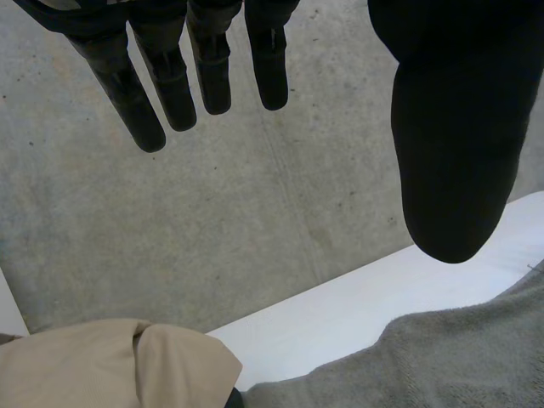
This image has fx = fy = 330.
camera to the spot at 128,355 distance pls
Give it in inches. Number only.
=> 12.7
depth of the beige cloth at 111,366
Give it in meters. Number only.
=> 0.307
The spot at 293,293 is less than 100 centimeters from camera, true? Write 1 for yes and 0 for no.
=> 1
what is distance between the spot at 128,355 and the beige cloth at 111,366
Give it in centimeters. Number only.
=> 1.8
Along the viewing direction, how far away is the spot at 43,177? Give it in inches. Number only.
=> 24.6
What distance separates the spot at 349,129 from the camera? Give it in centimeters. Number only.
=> 75.5
